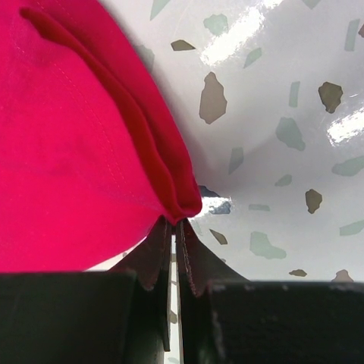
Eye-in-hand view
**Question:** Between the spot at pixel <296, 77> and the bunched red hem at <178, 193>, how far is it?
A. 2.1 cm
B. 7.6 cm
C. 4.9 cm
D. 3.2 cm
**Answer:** B

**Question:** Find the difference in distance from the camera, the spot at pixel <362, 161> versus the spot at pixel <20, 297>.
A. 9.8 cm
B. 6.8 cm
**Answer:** A

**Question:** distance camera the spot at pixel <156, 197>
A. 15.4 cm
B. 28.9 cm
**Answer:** A

